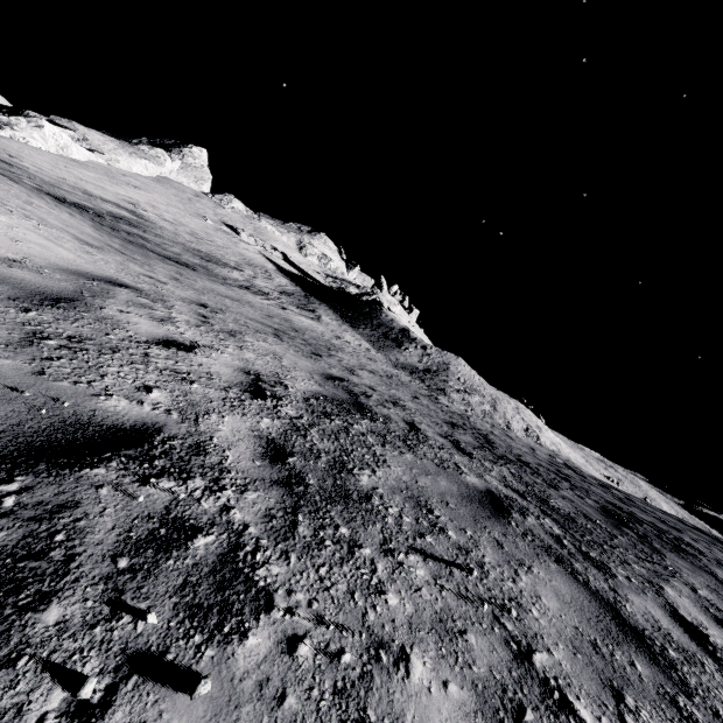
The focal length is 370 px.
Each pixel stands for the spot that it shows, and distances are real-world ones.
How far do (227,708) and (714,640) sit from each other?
4.57m

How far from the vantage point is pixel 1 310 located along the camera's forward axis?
115 inches

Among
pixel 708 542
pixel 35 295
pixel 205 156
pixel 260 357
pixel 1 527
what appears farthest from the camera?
pixel 205 156

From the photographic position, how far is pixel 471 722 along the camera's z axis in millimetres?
1521

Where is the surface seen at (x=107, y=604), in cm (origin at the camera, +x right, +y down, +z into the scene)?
(-89, 85, 130)

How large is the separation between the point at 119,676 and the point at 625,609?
381cm

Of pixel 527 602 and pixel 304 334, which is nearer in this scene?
pixel 527 602

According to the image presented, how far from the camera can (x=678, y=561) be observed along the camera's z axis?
5525mm

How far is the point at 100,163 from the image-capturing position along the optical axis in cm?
2878

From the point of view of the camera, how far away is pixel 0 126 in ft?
68.5

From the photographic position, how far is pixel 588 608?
2902mm

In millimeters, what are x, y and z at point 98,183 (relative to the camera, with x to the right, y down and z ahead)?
(-16460, -11117, 23386)

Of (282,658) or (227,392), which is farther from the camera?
(227,392)

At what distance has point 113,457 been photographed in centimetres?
199

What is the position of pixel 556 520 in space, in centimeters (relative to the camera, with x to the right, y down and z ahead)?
(266, 217, 508)

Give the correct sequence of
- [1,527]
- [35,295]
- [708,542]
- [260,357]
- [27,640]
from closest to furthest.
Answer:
[27,640] < [1,527] < [35,295] < [260,357] < [708,542]

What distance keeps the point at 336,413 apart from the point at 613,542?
4.21 meters

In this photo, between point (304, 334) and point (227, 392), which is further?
point (304, 334)

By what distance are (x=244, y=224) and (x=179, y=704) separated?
154 feet

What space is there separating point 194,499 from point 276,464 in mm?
908

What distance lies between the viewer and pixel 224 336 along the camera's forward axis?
5.84 meters

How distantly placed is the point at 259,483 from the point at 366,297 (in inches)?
1245

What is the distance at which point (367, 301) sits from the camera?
114 ft
